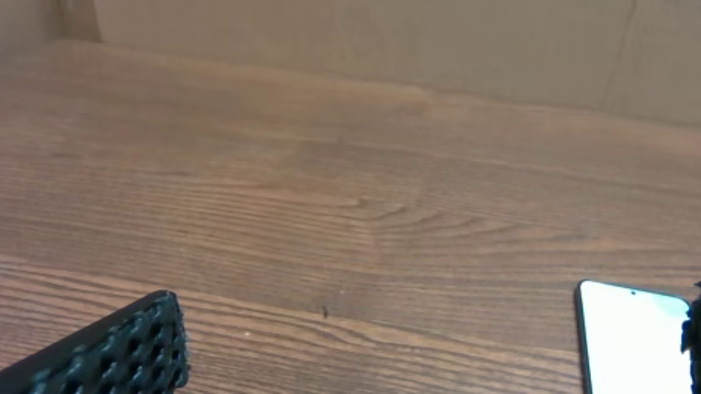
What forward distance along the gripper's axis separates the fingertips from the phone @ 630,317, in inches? 6.6 in
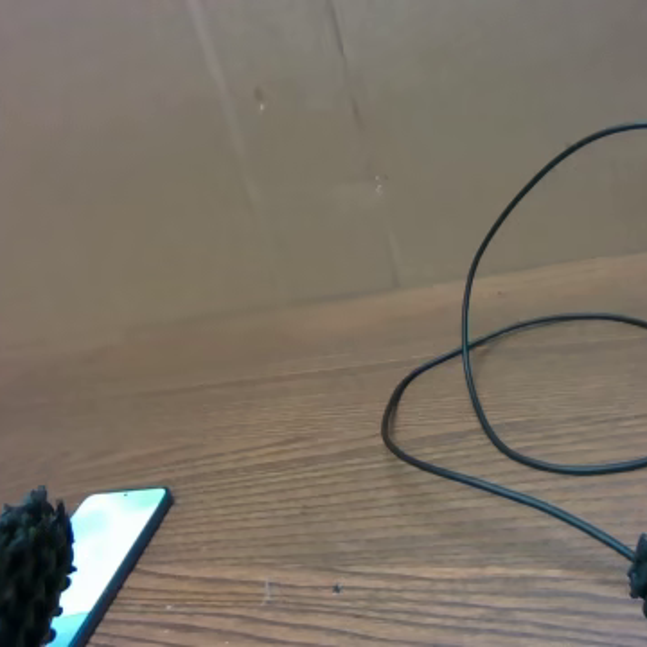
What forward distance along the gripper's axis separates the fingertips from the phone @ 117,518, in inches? 9.4 in
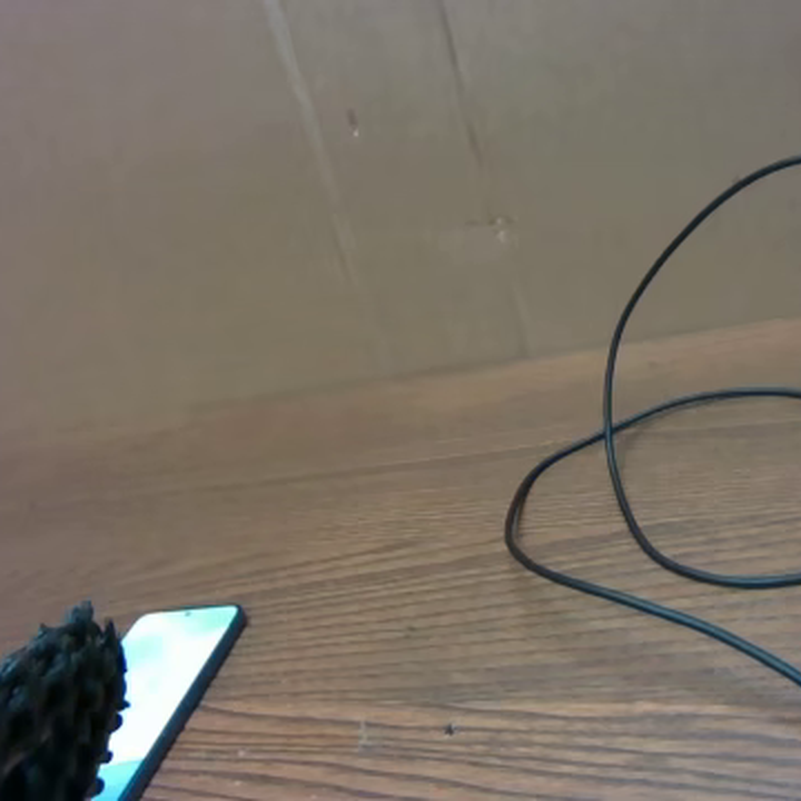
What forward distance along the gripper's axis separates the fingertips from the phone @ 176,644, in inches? 9.3 in
